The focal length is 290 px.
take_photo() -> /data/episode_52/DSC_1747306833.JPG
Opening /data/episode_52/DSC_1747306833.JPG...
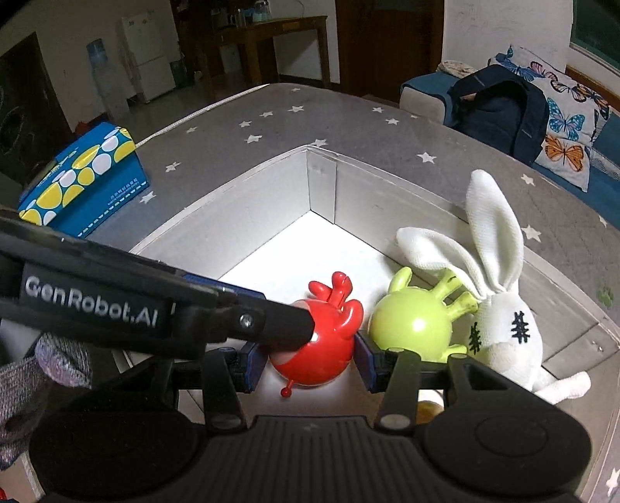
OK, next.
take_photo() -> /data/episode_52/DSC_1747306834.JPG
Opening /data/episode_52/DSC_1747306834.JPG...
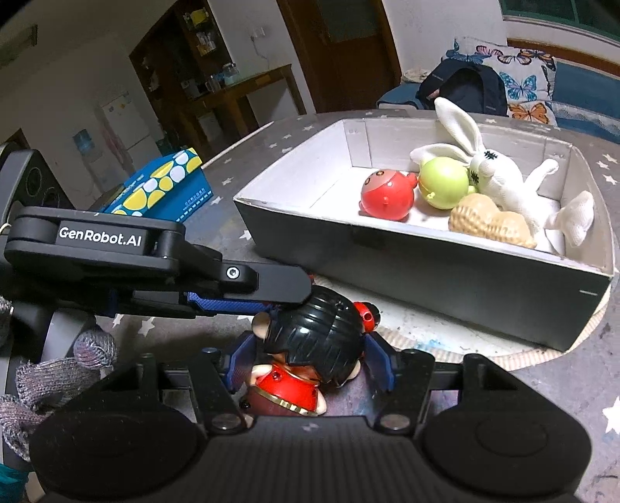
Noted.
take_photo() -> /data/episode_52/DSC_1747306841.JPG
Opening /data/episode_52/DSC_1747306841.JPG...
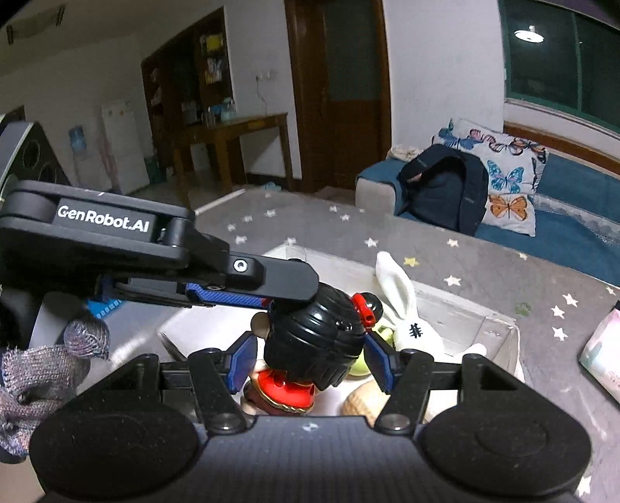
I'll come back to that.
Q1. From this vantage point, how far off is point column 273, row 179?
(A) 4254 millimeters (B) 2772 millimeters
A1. (B)

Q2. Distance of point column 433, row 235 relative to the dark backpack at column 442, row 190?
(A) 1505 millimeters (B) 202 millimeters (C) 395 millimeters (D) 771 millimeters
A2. (D)

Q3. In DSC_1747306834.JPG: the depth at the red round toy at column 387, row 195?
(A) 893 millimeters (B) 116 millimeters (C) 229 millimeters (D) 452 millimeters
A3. (C)

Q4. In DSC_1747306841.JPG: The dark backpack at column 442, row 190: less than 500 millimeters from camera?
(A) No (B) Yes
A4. (A)

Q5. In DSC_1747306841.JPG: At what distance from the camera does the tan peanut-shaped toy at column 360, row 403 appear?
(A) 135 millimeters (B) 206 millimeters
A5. (B)

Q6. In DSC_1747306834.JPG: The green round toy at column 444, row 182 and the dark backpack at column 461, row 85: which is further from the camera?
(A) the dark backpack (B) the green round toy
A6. (A)

